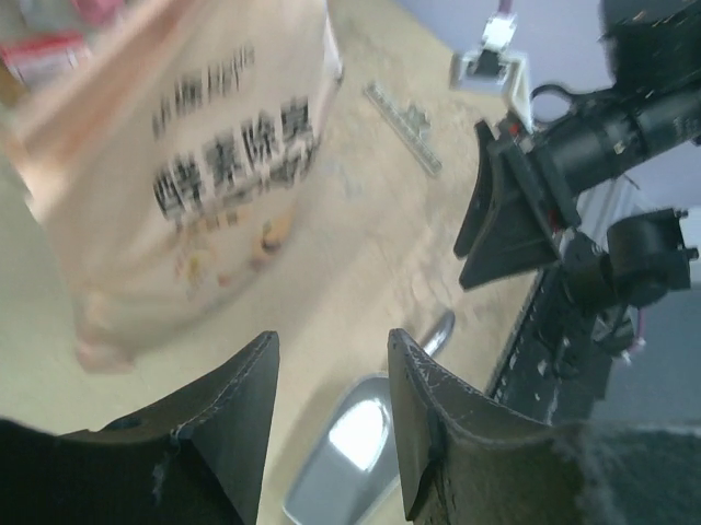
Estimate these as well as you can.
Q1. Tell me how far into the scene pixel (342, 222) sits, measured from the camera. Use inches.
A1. Approx. 18 in

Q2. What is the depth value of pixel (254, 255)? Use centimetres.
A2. Approx. 31 cm

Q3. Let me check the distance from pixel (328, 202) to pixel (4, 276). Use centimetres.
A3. Approx. 29 cm

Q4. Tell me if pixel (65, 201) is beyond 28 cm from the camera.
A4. No

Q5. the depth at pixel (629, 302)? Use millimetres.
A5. Approx. 469 mm

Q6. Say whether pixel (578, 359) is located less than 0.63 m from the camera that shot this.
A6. Yes

